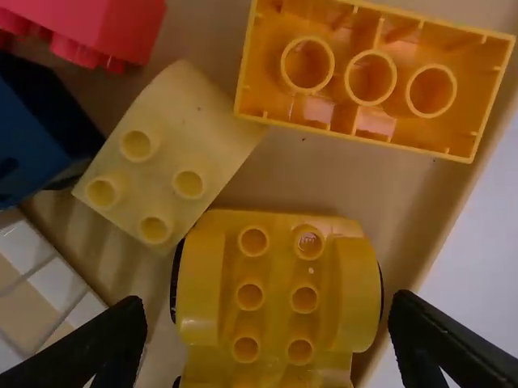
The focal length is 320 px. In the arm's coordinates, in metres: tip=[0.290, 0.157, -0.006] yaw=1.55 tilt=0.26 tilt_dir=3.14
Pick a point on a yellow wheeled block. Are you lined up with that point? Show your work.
Yellow wheeled block: at (275, 276)
Where the gripper would land: (267, 311)
Offset right in the picture ≈ 0.003 m
Offset up in the picture ≈ 0.012 m
Picture right, in the arm's axes = (cos(yaw), sin(yaw)) = (cos(1.55), sin(1.55)) = (0.021, 1.000)
Picture up, in the arm's axes = (-sin(yaw), cos(yaw)) = (-1.000, 0.021)
Move = offset right × picture right + offset up × picture up = 0.003 × (0.021, 1.000) + 0.012 × (-1.000, 0.021) = (-0.012, 0.003) m
New position = tip + move = (0.290, 0.157) + (-0.012, 0.003) = (0.278, 0.160) m
Length of the move = √((-0.012)² + 0.003²) = 0.012 m
Lined up (within 0.02 m)? 0.012 < 0.02, so yes
